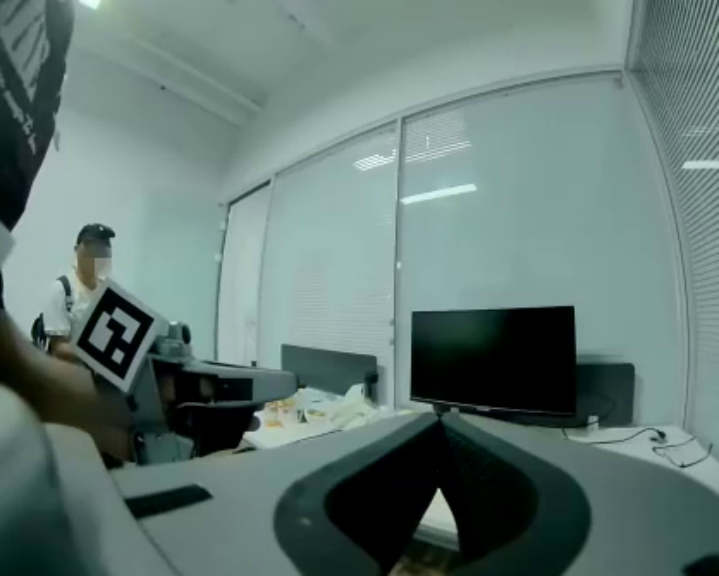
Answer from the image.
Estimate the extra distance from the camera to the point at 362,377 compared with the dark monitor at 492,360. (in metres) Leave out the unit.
0.5
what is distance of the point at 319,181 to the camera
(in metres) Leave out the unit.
1.8
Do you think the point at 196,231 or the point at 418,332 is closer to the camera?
point at 418,332
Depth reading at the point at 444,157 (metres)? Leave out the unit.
1.2
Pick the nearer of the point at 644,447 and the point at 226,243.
point at 644,447
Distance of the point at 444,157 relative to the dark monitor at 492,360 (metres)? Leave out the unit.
1.0
